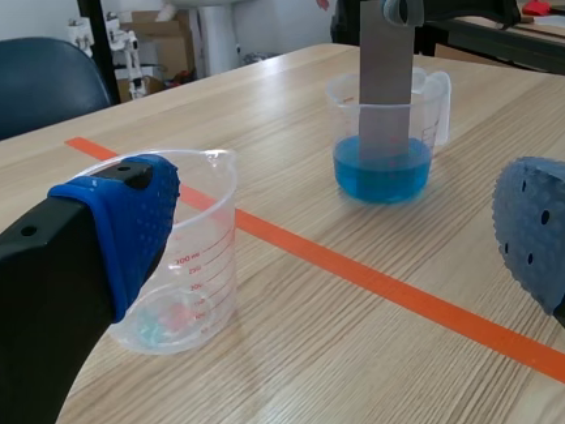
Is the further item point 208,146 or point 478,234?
point 208,146

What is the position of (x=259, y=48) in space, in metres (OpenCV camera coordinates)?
(-0.133, -0.934, 2.893)

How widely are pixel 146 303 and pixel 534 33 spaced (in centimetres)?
91.9

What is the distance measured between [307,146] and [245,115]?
0.401ft

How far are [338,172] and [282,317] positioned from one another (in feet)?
0.506

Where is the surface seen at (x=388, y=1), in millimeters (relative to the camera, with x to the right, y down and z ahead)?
(71, -140, 334)

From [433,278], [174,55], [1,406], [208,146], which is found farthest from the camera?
[174,55]

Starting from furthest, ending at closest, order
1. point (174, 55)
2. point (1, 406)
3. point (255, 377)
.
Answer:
point (174, 55) → point (255, 377) → point (1, 406)

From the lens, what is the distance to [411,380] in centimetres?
25.5

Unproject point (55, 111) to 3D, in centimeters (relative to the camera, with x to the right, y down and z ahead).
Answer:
(-31.9, -14.2, 71.6)

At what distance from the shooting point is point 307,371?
263 mm

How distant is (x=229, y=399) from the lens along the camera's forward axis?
0.820 ft

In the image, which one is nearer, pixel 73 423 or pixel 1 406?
pixel 1 406

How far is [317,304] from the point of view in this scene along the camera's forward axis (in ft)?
1.008

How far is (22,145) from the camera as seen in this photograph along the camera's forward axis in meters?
0.552

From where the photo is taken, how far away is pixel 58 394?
0.295 feet

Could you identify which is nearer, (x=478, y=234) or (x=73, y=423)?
(x=73, y=423)

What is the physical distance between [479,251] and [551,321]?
73 millimetres

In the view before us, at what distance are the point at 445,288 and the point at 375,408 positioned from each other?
0.336ft

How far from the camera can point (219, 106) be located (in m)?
0.642

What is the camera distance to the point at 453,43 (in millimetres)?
1137

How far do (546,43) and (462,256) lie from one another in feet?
2.294

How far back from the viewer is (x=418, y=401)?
0.802ft
